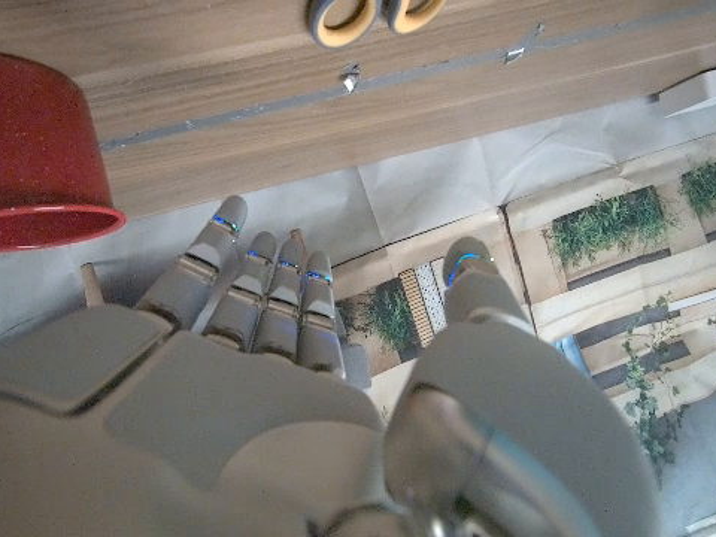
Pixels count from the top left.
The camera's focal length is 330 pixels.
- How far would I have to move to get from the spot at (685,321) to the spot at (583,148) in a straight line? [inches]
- 14.5 inches
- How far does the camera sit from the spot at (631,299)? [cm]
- 67.6 centimeters
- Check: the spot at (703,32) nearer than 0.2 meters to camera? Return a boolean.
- false
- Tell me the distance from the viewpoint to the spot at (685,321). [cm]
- 68.7 centimeters
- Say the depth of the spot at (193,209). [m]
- 0.544 meters
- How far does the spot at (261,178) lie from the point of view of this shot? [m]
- 0.505 meters
